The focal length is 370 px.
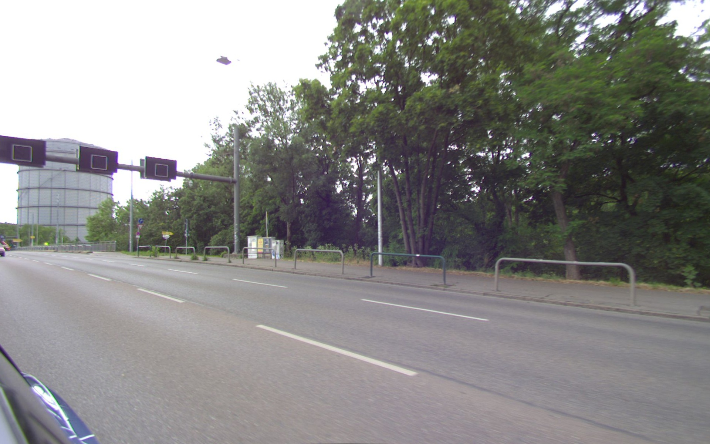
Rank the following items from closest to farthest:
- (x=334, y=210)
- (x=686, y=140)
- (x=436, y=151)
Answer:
(x=686, y=140) < (x=436, y=151) < (x=334, y=210)

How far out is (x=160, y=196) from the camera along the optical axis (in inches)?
1992

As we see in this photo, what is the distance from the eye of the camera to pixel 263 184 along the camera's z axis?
107 feet

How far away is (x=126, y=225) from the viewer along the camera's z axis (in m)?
52.7

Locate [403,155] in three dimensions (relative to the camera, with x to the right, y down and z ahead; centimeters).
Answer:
(223, -263, 1523)

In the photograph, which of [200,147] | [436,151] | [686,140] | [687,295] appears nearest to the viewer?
[687,295]

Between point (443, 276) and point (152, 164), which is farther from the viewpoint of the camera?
point (152, 164)

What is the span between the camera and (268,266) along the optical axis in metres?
18.6

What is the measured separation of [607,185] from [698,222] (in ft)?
17.1

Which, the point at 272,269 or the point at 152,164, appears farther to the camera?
the point at 152,164

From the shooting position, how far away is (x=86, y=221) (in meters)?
57.1

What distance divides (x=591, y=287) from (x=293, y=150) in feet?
59.3

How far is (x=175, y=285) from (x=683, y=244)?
15972 mm

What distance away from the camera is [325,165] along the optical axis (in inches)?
1407

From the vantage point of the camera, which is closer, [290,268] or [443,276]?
[443,276]

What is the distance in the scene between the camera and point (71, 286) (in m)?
11.3

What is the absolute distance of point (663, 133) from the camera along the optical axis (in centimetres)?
1469

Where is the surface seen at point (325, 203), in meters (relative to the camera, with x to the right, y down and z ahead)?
(-2.33, -1.64, 36.77)

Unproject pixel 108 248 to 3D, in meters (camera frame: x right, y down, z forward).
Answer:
(-31.23, 3.53, 47.79)

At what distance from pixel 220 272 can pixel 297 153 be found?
10170 millimetres

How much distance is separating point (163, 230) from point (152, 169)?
30.0 metres

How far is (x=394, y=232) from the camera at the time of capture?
3036 centimetres

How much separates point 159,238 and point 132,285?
38679 millimetres
